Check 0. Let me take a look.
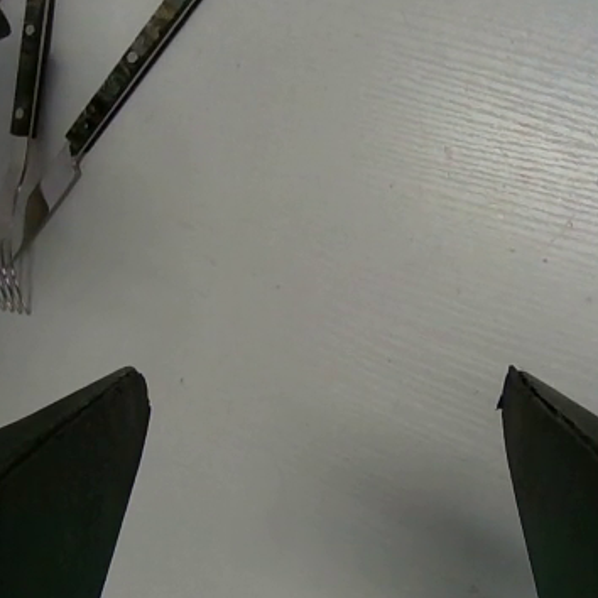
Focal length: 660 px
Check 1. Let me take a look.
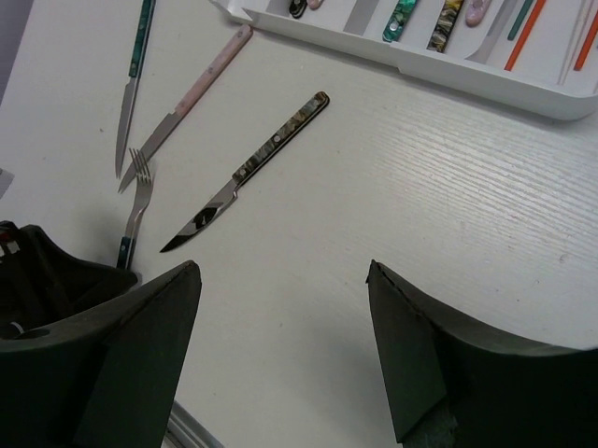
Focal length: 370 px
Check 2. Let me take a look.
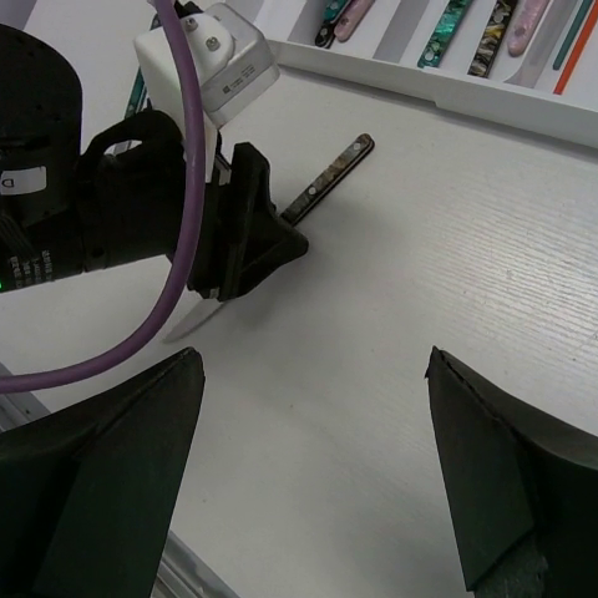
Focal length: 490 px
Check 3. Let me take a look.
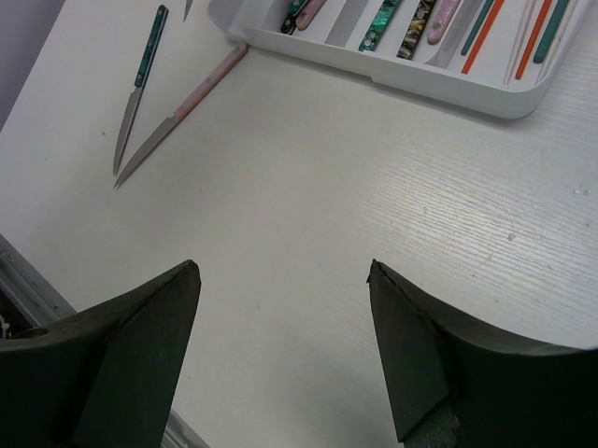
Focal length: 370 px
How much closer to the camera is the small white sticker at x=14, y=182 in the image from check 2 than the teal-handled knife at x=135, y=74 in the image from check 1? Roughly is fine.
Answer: 24 cm
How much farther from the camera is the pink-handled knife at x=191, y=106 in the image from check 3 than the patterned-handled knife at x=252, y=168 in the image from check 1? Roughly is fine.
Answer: 8 cm
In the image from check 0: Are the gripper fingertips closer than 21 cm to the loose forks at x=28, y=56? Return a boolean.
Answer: false
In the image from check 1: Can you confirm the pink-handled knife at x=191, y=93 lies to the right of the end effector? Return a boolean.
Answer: false
